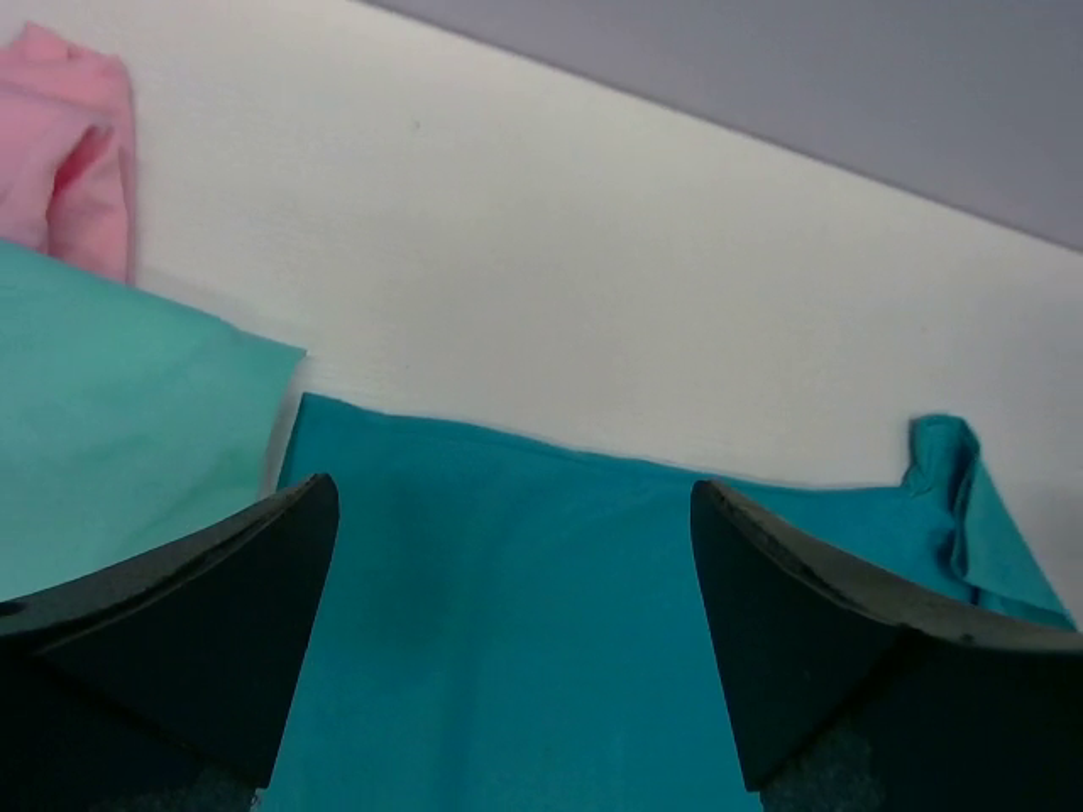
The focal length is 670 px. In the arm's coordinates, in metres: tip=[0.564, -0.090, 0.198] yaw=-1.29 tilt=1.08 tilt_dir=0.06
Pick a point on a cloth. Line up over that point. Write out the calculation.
Cloth: at (65, 93)
Going straight down, the gripper lands at: (390, 500)
Gap right in the image ≈ -0.142 m
Gap up in the image ≈ 0.162 m
Image right, in the arm's axes = (cos(yaw), sin(yaw)) = (cos(-1.29), sin(-1.29)) = (0.277, -0.961)
Image up, in the arm's axes = (-sin(yaw), cos(yaw)) = (0.961, 0.277)
Move = gap right · image right + gap up · image up = -0.142 · (0.277, -0.961) + 0.162 · (0.961, 0.277) = (0.116, 0.181) m
Target = tip + move = (0.564, -0.090) + (0.116, 0.181) = (0.680, 0.091) m
Distance to move = √(0.116² + 0.181²) = 0.215 m
Lined up before the move (within 0.02 m)? 0.215 ≥ 0.02, so no
